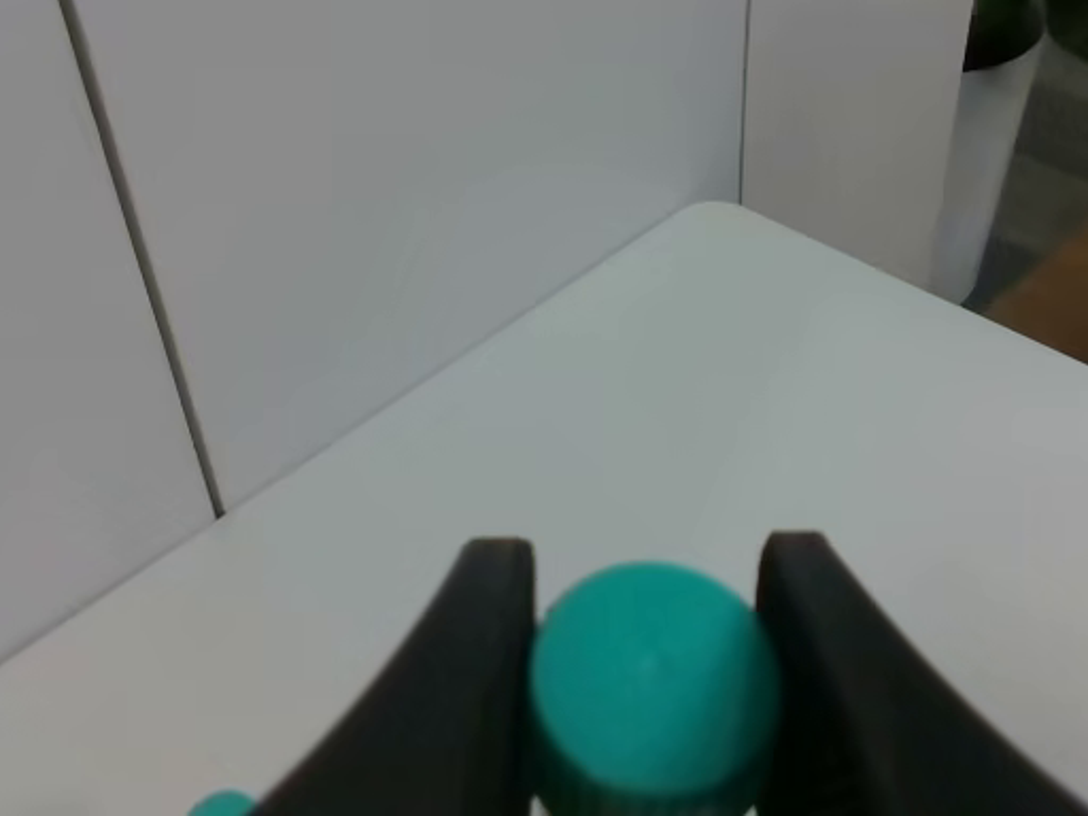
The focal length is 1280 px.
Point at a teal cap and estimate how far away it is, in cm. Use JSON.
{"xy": [653, 672], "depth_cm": 10.1}
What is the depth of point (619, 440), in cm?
59.1
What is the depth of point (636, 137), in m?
0.66
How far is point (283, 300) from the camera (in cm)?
51.7
